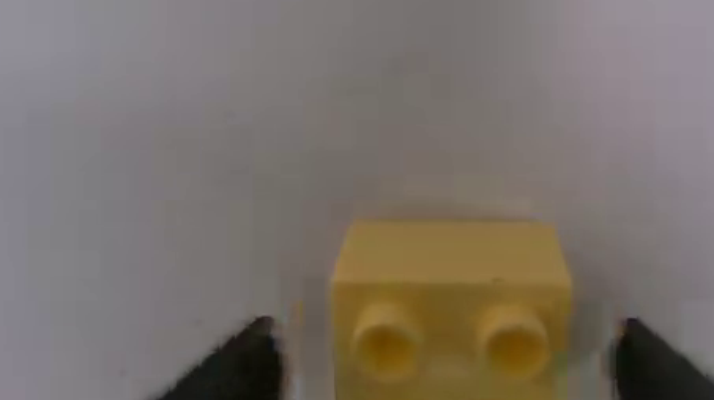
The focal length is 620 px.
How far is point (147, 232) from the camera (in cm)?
9.9
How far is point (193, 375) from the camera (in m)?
0.072
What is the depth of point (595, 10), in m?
0.089
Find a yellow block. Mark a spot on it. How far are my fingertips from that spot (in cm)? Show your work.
Where the fingertips would meet: at (445, 353), depth ≈ 9.5 cm
Yellow block: at (451, 312), depth ≈ 7.8 cm
Ahead = object depth − fingertip depth = 7.8 − 9.5 = -1.7 cm
Right of the fingertips ≈ 0.1 cm
Down from the fingertips ≈ -1.1 cm
Total distance = √(ahead² + right² + down²) = √((-1.7)² + 0.1² + (-1.1)²) = 2.0 cm
